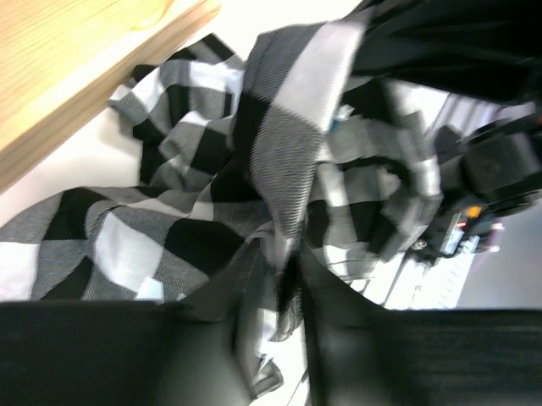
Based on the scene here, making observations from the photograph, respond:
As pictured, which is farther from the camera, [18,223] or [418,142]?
[18,223]

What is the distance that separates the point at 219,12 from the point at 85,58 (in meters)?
0.161

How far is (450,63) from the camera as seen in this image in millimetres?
133

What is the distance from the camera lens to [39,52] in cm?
31.4

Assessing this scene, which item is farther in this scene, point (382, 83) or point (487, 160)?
point (487, 160)

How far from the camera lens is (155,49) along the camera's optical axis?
32.8 centimetres

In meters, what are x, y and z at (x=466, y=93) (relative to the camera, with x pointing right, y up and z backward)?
(0.078, 0.045, -0.133)

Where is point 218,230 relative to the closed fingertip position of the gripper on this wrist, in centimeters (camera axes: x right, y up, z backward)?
(-3.4, 0.4, -4.1)

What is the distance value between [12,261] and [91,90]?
16.3cm

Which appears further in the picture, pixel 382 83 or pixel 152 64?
pixel 152 64

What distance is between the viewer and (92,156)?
1.023 ft

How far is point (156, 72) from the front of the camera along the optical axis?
299 millimetres

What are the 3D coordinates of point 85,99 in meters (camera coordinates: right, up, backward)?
(-0.167, 0.091, -0.287)

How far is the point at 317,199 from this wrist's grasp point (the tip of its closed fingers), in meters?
0.067

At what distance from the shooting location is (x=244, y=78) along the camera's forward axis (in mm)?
137

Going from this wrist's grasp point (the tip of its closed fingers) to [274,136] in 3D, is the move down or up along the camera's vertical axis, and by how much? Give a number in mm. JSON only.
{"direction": "up", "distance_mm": 45}

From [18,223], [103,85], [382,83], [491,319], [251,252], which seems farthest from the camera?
[103,85]

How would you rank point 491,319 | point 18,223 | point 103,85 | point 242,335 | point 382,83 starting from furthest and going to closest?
1. point 103,85
2. point 18,223
3. point 382,83
4. point 242,335
5. point 491,319

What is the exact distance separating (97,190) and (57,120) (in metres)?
0.101

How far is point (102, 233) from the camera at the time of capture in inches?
7.44

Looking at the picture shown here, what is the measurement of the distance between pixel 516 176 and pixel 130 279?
0.322 meters

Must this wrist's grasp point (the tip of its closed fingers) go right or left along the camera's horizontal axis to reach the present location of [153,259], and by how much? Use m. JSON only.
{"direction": "left", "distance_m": 0.071}

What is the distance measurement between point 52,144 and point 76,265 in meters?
0.156

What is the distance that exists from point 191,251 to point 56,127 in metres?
0.193

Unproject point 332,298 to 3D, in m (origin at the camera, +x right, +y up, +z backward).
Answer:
(0.014, -0.023, -0.081)

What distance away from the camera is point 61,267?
0.196 metres

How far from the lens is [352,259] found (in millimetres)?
218
